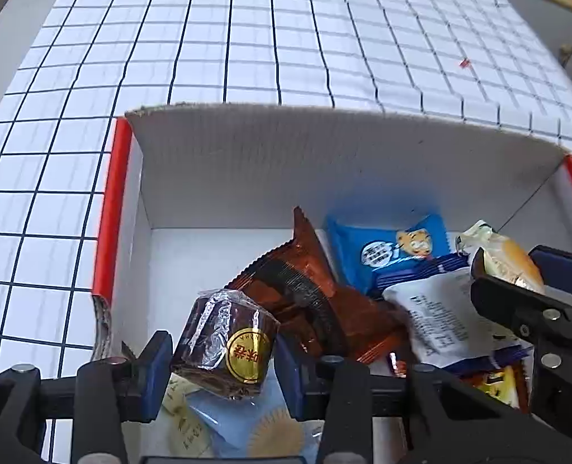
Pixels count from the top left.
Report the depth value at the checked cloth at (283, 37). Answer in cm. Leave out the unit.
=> 40.3
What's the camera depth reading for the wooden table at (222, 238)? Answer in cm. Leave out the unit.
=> Can't see any wooden table
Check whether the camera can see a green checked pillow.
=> Nope
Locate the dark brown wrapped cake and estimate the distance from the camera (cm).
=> (225, 344), 13.9 cm
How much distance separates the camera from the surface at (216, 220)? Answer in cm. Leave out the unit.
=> 27.0
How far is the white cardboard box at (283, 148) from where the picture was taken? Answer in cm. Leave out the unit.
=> 22.0
